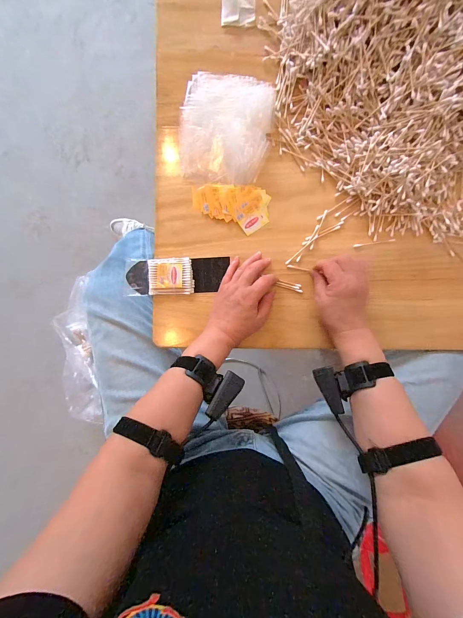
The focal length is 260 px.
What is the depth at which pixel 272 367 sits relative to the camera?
980mm

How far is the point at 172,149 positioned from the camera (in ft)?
1.49

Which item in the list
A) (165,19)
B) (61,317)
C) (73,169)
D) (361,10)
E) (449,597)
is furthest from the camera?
(73,169)

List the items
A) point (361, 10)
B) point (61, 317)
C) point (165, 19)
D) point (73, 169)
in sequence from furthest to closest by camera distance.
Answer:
point (73, 169) → point (61, 317) → point (165, 19) → point (361, 10)

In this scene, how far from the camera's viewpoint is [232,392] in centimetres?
38.5

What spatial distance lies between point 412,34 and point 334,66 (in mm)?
110

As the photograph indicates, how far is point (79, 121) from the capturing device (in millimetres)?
983

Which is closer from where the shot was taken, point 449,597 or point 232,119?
point 449,597

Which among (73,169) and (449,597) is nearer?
(449,597)

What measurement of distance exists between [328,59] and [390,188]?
22.4cm

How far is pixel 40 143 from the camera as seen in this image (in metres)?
1.01

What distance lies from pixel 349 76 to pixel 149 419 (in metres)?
0.59

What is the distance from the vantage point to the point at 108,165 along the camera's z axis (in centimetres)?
100.0

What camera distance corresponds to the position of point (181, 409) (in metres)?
0.34

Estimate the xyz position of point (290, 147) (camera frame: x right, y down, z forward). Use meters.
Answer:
(0.103, -0.282, 0.456)

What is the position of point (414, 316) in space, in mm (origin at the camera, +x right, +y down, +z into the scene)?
(325, 13, 464)

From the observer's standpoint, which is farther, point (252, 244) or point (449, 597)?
point (252, 244)

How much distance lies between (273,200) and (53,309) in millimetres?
1126

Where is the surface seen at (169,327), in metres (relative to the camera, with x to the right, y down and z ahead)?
(-0.107, 0.031, 0.450)

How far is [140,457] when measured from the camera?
0.949ft

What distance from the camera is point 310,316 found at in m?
0.46

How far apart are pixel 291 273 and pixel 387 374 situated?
0.700ft

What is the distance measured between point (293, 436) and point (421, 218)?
0.44m
